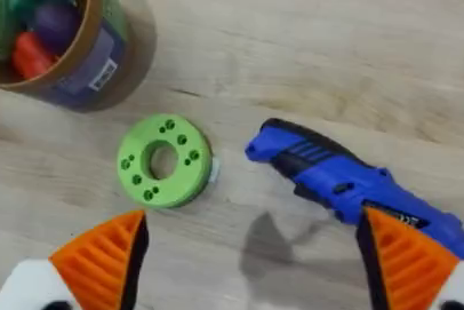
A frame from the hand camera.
(1) From this photo, how wide is the green disc? Write numbers in words.
Solution: nine centimetres
(2) What distance separates the green disc from the camera? Write numbers in words.
Solution: forty centimetres
